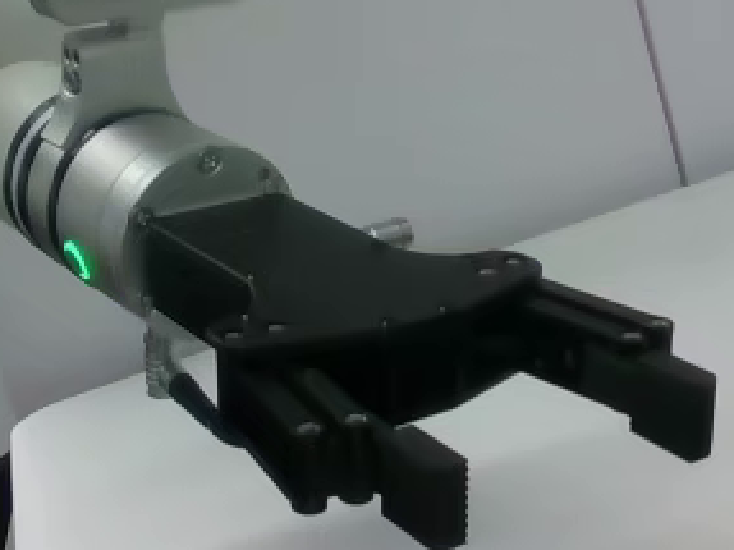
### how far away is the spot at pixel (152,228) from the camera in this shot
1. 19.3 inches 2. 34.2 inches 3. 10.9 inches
1

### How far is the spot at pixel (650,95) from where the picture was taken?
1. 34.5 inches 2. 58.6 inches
1

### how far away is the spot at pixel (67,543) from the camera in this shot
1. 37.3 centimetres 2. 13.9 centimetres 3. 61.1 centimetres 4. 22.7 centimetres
3

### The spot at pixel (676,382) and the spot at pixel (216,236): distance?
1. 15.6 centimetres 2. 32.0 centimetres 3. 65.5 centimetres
1

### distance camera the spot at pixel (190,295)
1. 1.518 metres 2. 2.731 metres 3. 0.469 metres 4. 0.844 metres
3

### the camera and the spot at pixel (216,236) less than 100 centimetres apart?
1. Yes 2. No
1

